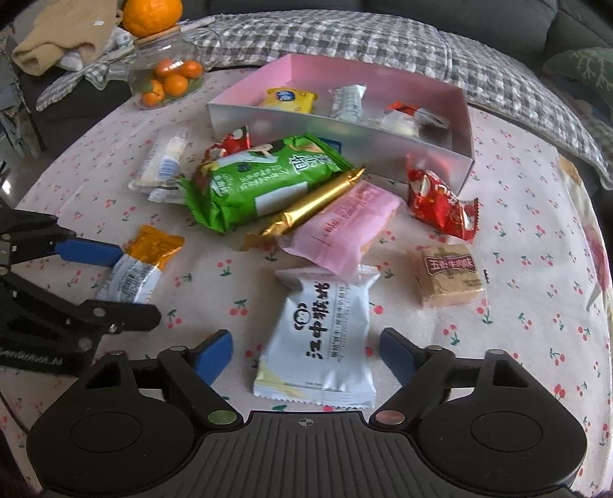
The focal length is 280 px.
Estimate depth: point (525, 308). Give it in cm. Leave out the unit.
16.2
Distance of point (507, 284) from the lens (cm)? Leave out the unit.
17.3
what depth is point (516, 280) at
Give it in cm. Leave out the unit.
17.5
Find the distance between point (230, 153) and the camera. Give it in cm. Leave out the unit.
21.8
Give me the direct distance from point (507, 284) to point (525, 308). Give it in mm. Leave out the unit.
23
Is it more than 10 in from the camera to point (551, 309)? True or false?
false
